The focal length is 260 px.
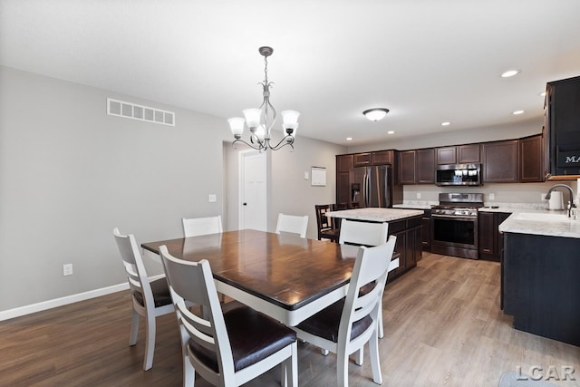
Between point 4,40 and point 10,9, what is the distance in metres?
0.53

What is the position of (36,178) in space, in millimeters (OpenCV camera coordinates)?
(-2527, -154, 2596)

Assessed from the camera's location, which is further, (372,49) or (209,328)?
(372,49)

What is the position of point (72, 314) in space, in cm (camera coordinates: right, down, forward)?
(-213, 119, 256)

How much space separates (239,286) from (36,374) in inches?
65.7

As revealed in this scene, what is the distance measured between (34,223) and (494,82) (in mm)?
5008

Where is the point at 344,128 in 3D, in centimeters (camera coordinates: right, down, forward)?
(104, -124, 494)

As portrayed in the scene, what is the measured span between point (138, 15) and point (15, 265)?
8.48 ft

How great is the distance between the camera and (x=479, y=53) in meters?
2.25

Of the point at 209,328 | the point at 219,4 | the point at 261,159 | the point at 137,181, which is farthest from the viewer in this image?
the point at 261,159

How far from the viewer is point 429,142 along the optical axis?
5582 mm

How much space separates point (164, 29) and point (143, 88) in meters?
1.32

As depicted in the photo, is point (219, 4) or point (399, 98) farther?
point (399, 98)

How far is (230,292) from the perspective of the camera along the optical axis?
4.33 ft

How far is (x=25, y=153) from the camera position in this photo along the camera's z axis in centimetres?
254

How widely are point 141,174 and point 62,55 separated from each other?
140 centimetres

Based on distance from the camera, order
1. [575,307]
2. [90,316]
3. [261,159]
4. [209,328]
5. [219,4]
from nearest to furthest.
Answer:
[209,328] < [219,4] < [575,307] < [90,316] < [261,159]

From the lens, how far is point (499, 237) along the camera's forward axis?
13.7ft

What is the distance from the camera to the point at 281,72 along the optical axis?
2602 mm

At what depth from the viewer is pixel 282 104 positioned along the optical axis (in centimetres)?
354

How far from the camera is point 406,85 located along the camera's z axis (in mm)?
2955

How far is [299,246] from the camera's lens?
2053 mm

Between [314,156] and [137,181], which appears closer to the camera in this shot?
[137,181]
